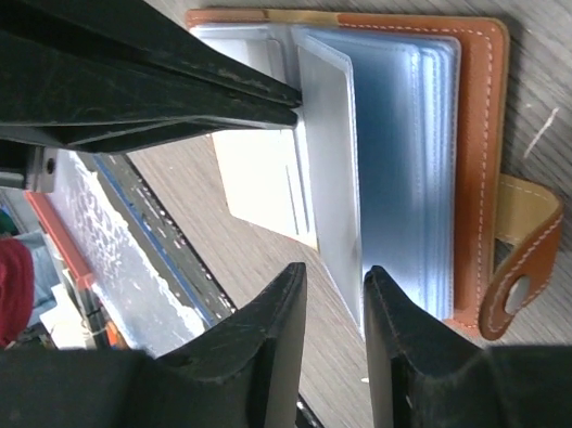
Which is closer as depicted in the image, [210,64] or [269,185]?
[210,64]

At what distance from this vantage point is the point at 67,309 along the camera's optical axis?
43.13 inches

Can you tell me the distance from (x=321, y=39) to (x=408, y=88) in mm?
37

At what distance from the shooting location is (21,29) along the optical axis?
4.62 inches

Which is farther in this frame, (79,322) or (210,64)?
(79,322)

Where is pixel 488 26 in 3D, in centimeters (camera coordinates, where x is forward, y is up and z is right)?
(10.8, 4.5, 4.9)

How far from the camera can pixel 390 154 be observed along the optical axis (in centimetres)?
13.7

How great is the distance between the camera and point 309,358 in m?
0.289

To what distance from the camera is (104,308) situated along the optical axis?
3.210ft

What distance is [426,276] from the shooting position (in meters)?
0.147

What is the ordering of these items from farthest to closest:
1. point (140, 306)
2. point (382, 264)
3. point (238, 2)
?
1. point (140, 306)
2. point (238, 2)
3. point (382, 264)

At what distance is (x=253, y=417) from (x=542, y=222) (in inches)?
3.80

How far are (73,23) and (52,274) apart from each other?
1.197m

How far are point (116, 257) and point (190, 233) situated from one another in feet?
0.915

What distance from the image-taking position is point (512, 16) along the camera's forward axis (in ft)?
0.354

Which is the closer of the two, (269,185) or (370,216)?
(370,216)

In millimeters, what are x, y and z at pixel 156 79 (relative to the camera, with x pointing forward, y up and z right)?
(138, 38, -36)

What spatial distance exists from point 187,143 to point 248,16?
123 mm

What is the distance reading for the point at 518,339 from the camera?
14.8 cm

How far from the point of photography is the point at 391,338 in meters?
0.085

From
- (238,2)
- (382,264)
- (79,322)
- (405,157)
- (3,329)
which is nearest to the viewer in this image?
(405,157)

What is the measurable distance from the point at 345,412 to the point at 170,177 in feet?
0.650

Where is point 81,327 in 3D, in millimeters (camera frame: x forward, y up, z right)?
(1057, -244, -432)
